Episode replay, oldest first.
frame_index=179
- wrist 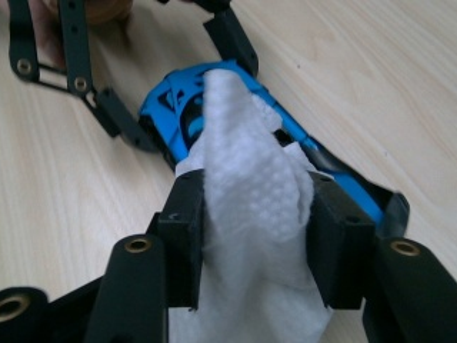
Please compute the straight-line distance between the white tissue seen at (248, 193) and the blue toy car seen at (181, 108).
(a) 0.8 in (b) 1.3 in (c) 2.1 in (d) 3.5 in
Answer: (d)
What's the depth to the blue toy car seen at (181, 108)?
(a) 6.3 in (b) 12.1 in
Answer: (a)
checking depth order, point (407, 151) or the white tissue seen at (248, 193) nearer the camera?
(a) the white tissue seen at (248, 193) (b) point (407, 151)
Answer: (a)
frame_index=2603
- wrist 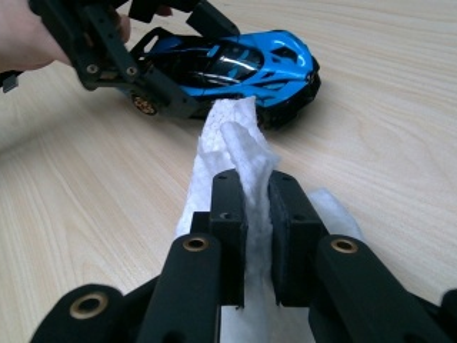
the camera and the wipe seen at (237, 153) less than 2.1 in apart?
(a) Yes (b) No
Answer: (b)
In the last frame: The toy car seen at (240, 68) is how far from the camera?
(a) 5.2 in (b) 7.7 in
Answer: (b)
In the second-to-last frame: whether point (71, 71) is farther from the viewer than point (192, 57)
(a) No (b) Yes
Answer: (a)
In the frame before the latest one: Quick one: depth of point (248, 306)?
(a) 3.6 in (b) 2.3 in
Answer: (a)
